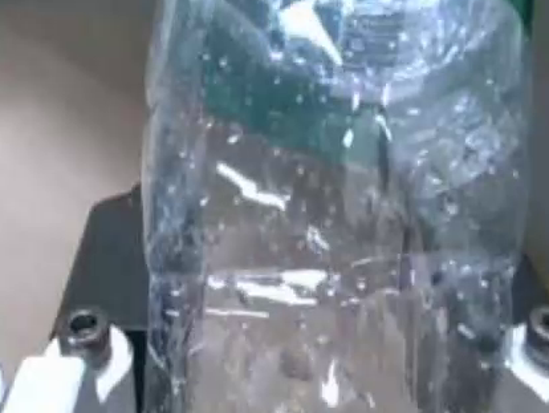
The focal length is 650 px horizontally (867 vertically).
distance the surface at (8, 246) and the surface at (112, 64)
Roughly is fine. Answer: 181 mm
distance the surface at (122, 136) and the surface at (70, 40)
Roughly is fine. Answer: 142 mm
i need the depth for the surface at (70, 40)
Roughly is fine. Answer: 644 mm
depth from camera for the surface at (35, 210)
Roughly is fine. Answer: 509 mm
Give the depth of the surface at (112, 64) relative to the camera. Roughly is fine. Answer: 610 mm
